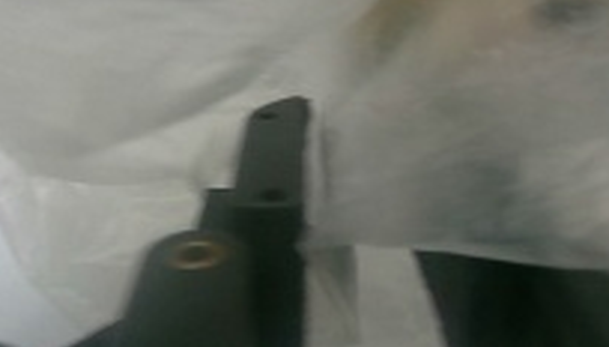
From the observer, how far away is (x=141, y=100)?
0.165 meters

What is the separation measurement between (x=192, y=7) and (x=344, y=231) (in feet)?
0.326

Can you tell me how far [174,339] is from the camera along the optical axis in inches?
2.60

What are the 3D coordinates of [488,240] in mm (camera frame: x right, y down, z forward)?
(22, 8, 76)

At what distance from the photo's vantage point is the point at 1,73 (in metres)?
0.167

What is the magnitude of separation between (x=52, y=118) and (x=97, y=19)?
0.028 m

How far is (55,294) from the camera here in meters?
0.146

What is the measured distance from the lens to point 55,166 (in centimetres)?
16.1

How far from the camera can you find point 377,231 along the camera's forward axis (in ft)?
0.278

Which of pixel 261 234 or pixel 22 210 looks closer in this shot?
pixel 261 234

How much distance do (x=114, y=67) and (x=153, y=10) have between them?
1.8 centimetres

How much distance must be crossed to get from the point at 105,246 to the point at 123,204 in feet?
0.037

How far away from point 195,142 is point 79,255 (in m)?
0.038

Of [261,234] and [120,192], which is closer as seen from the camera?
[261,234]

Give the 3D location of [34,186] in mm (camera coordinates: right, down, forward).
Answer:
(-66, 3, 159)

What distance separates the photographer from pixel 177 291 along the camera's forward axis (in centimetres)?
7.3

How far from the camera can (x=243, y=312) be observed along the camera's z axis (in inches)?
2.75

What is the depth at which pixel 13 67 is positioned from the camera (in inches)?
6.60

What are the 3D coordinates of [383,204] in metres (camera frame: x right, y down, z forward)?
(0.010, 0.004, 0.084)
